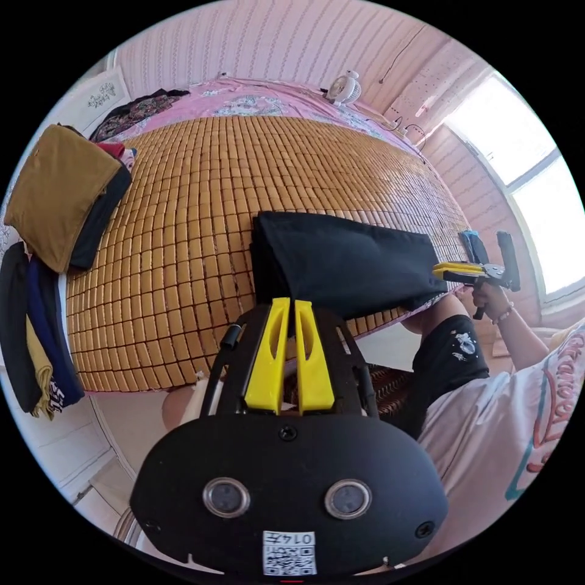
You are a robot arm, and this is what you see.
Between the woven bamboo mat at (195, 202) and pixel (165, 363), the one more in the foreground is pixel (165, 363).
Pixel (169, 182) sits 300 mm from the camera.
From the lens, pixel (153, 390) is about 219 mm away.
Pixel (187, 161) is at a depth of 324 mm.
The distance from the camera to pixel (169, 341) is 240 mm.
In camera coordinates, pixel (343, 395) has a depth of 62 mm.
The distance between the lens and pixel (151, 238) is 263 mm.
